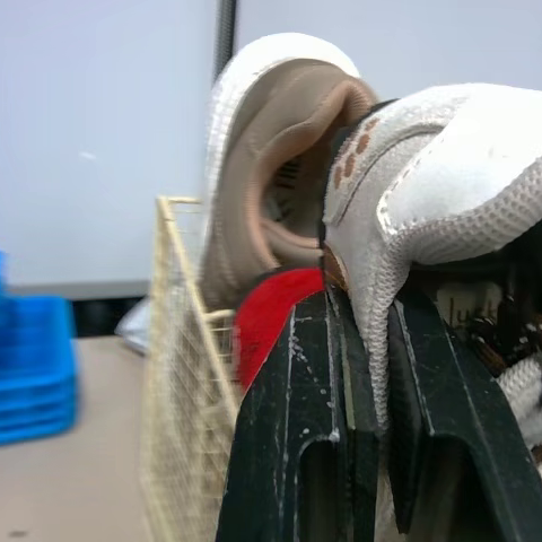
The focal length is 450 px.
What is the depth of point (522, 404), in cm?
7.0
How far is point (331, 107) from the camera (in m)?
0.19
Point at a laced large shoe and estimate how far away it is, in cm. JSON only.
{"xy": [288, 90], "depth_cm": 19.2}
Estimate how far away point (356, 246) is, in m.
0.08
